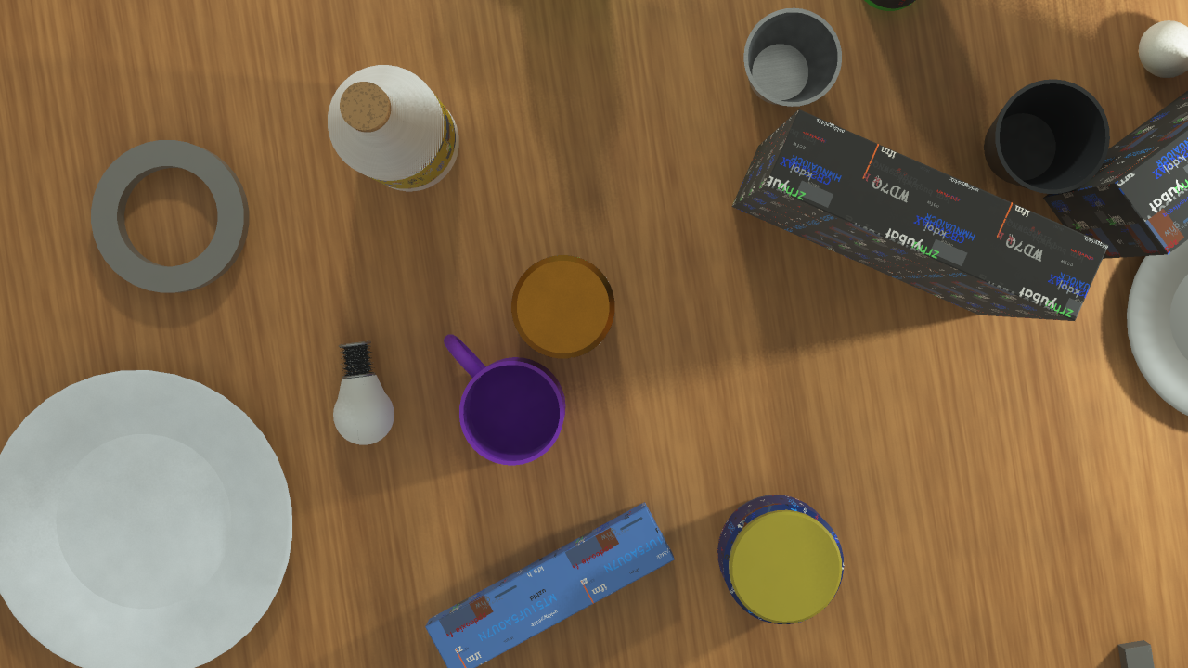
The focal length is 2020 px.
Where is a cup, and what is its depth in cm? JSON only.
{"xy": [1048, 137], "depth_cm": 153.9}
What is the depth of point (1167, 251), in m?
1.329
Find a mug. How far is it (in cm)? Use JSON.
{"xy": [509, 406], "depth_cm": 154.4}
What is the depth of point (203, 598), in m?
1.545
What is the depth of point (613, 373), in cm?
154.7
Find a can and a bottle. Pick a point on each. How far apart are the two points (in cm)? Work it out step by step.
Can: at (562, 306), depth ≈ 143.6 cm
Bottle: at (393, 128), depth ≈ 129.8 cm
Gap in the image plane ≈ 15.5 cm
Depth gap = 143.6 - 129.8 = 13.8 cm
Distance = √(gap in the image plane² + depth gap²) = √(15.5² + 13.8²) = 20.8 cm
